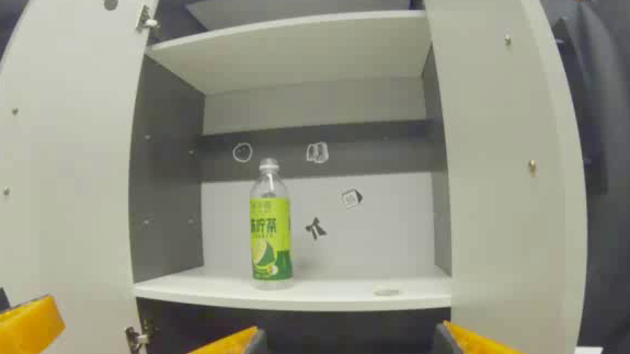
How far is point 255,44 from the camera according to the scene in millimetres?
532

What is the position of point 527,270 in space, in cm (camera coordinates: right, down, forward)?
(13.4, 6.6, 18.5)

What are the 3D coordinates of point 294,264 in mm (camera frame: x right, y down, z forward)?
(-44, 203, 698)

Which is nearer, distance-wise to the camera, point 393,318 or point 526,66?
point 526,66

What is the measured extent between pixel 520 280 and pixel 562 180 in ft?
0.295

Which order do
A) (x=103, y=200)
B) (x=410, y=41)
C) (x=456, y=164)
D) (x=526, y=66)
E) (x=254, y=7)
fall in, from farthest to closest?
(x=254, y=7) > (x=410, y=41) > (x=103, y=200) > (x=456, y=164) > (x=526, y=66)

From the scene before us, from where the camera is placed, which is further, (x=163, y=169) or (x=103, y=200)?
(x=163, y=169)

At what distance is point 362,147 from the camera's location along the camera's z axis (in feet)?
2.271

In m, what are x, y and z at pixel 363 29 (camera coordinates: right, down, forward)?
(0.069, -0.256, 0.487)

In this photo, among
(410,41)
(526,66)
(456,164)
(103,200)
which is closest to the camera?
(526,66)

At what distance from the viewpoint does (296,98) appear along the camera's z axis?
2.392 ft

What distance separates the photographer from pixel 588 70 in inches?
31.17

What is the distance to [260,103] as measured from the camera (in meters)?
0.745

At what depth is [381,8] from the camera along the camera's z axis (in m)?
0.638

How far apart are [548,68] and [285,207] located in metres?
0.430

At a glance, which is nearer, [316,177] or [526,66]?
[526,66]

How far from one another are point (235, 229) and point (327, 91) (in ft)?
1.263

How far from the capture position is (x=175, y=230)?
0.643 meters

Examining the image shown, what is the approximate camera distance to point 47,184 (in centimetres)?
32.7

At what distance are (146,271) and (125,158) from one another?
0.218 meters

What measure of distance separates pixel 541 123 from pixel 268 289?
1.491 ft

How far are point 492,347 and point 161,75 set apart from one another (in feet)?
2.126

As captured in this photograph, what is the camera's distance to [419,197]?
2.167 ft
